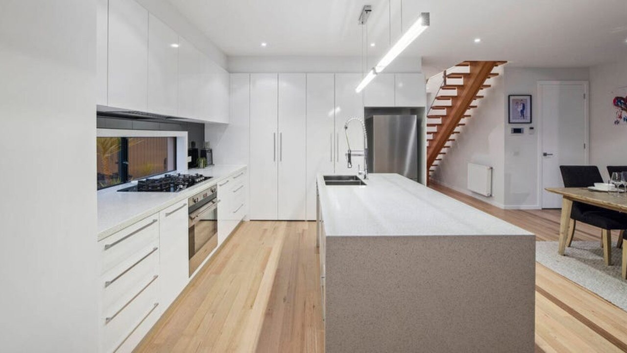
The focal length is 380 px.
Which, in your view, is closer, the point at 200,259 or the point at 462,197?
the point at 200,259

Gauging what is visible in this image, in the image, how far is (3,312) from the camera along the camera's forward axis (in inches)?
42.9

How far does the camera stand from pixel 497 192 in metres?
6.87

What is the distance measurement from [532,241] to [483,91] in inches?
250

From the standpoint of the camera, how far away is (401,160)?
572 centimetres

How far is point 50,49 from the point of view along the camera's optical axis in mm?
1259

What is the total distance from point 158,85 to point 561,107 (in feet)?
21.5

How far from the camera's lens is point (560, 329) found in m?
2.46

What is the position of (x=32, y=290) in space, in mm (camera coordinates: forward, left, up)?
(1196, 881, -359)

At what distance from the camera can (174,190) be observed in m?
2.96

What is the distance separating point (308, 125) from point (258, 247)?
6.87ft

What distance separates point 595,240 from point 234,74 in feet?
17.0

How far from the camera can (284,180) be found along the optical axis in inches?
224

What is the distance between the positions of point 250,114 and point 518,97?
4.56 metres

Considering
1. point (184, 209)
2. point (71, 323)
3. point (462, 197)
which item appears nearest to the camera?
point (71, 323)

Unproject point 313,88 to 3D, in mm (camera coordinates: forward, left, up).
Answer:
(5613, 4, 1301)

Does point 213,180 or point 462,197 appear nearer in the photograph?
point 213,180

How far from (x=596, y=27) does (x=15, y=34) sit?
5.34 meters

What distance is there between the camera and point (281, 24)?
13.7ft

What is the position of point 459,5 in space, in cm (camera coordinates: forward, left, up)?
(359, -137, 161)

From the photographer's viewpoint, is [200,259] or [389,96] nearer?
[200,259]

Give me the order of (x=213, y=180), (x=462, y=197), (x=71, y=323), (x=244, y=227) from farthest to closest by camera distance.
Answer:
1. (x=462, y=197)
2. (x=244, y=227)
3. (x=213, y=180)
4. (x=71, y=323)

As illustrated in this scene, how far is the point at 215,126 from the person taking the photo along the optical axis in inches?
222
